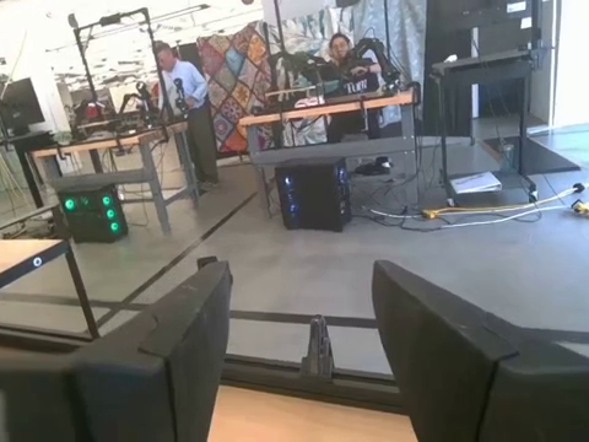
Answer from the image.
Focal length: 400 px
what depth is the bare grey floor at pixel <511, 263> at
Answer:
Approximately 2.13m
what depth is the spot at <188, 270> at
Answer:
Approximately 2.61m
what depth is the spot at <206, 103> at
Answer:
Approximately 3.65m
